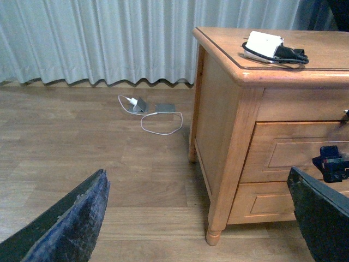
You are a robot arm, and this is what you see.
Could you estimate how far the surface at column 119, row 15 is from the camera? 136.5 cm.
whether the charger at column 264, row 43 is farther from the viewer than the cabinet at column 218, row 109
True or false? False.
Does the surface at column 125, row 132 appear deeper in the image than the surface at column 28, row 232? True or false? True.
